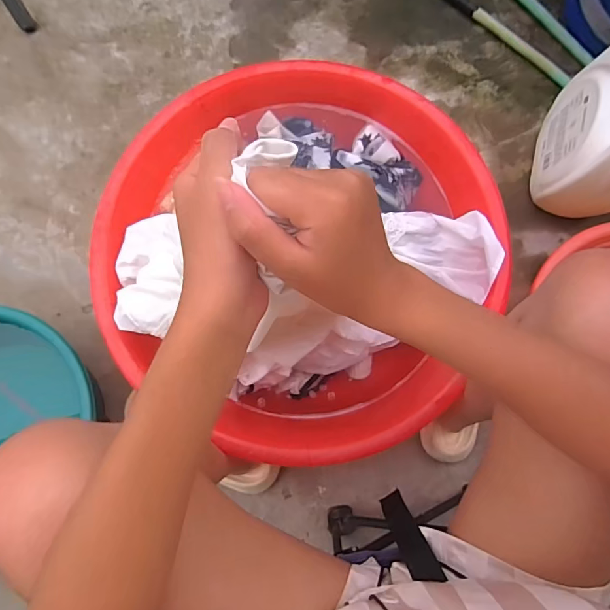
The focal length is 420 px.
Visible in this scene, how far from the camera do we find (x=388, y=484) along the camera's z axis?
69.4 cm

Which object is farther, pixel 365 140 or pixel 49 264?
pixel 49 264

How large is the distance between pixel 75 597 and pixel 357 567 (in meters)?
0.308

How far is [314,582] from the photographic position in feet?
1.248

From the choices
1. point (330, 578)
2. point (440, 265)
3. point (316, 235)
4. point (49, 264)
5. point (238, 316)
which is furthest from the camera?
point (49, 264)

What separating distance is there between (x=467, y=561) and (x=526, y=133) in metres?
0.777

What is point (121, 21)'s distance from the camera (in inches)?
35.00

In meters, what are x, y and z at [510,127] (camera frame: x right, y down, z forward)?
(0.412, -0.353, 0.819)

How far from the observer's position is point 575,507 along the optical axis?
1.029 feet

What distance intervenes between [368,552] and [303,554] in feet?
0.418

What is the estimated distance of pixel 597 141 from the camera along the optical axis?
616 mm

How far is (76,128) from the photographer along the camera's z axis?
851mm

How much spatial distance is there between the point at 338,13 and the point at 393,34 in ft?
0.398

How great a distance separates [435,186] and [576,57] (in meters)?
0.459

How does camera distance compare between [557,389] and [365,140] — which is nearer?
[557,389]

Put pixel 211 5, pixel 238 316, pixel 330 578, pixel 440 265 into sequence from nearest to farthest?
1. pixel 238 316
2. pixel 330 578
3. pixel 440 265
4. pixel 211 5

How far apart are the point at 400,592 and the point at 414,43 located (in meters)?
0.930

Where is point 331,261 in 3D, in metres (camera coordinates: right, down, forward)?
(0.015, -0.022, 0.215)

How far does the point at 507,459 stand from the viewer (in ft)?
1.142

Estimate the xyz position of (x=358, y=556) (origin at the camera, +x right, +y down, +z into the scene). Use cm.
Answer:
(6.4, 29.0, 47.8)

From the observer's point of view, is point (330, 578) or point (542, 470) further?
point (330, 578)

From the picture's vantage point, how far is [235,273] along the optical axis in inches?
8.69

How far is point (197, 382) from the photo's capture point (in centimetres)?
22.9
